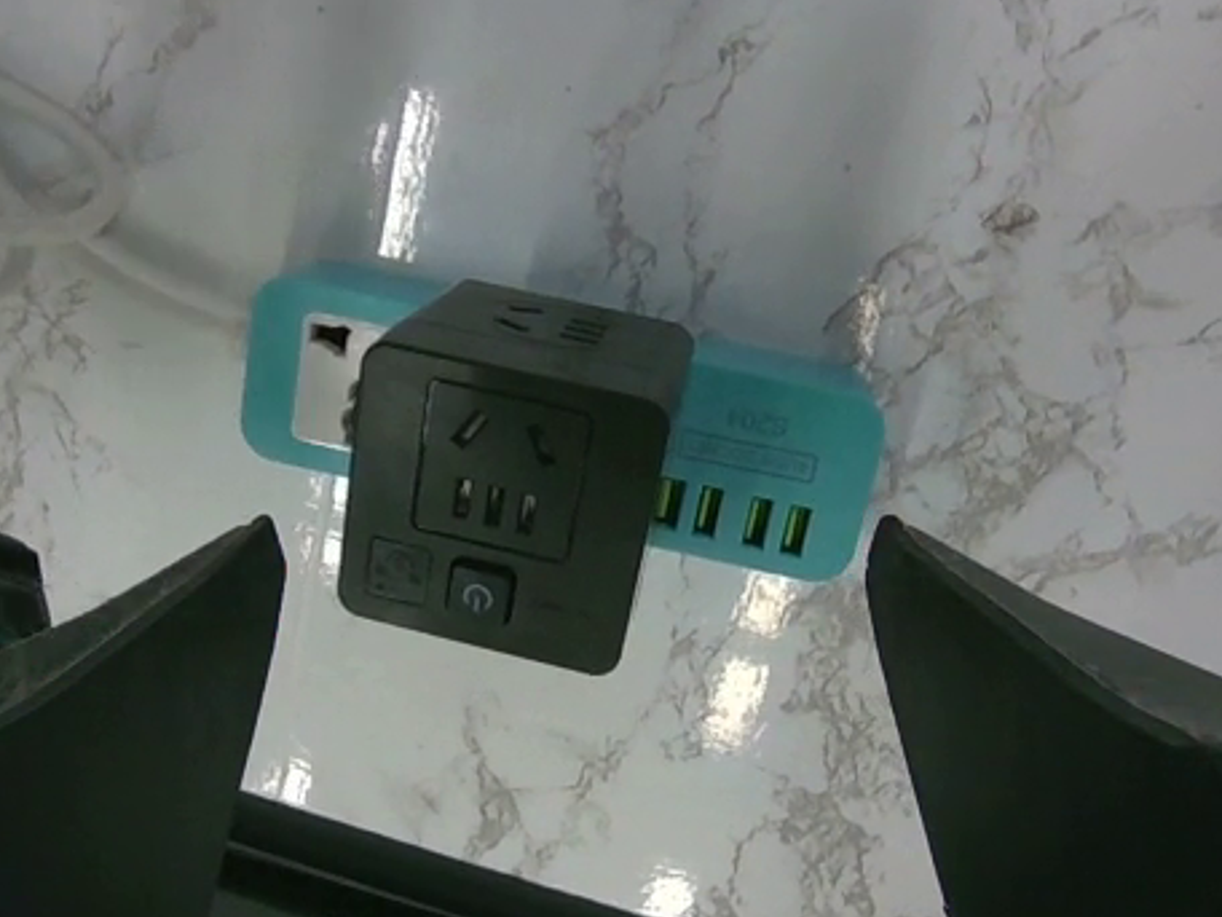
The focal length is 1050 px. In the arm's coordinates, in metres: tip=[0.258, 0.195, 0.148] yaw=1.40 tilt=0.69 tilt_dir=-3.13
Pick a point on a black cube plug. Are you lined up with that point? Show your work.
Black cube plug: pixel (515, 408)
Going straight down, the gripper lands at: (609, 471)
Offset right in the picture ≈ -0.017 m
Offset up in the picture ≈ 0.011 m
Picture right, in the arm's axes = (cos(yaw), sin(yaw)) = (cos(1.40), sin(1.40)) = (0.170, 0.985)
Picture up, in the arm's axes = (-sin(yaw), cos(yaw)) = (-0.985, 0.170)
Move = offset right × picture right + offset up × picture up = -0.017 × (0.170, 0.985) + 0.011 × (-0.985, 0.170) = (-0.014, -0.015) m
Target = tip + move = (0.258, 0.195) + (-0.014, -0.015) = (0.244, 0.180) m
Length of the move = √((-0.014)² + (-0.015)²) = 0.021 m
Lined up (within 0.02 m)? 0.021 ≥ 0.02, so no
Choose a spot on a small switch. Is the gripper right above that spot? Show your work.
Small switch: pixel (478, 591)
Going straight down, the gripper lands at: (609, 471)
Offset right in the picture ≈ -0.025 m
Offset up in the picture ≈ -0.026 m
Picture right, in the arm's axes = (cos(yaw), sin(yaw)) = (cos(1.40), sin(1.40)) = (0.170, 0.985)
Picture up, in the arm's axes = (-sin(yaw), cos(yaw)) = (-0.985, 0.170)
Move = offset right × picture right + offset up × picture up = -0.025 × (0.170, 0.985) + (-0.026) × (-0.985, 0.170) = (0.021, -0.029) m
Target = tip + move = (0.258, 0.195) + (0.021, -0.029) = (0.279, 0.166) m
Length of the move = √(0.021² + (-0.029)²) = 0.036 m
Lined up (within 0.02 m)? 0.036 ≥ 0.02, so no
